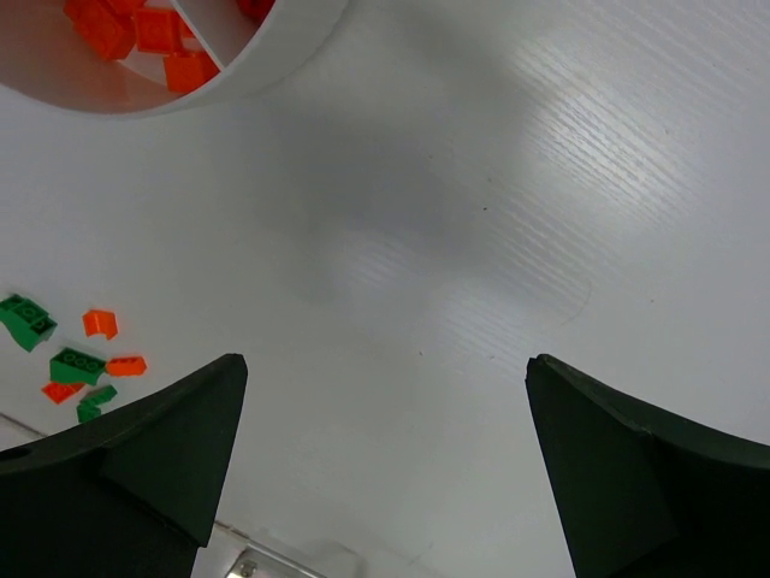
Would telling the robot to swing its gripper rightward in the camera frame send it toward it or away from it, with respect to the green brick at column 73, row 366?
Away from it
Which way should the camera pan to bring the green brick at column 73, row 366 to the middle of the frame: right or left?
Left
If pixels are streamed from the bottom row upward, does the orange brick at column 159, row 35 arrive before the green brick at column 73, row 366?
No
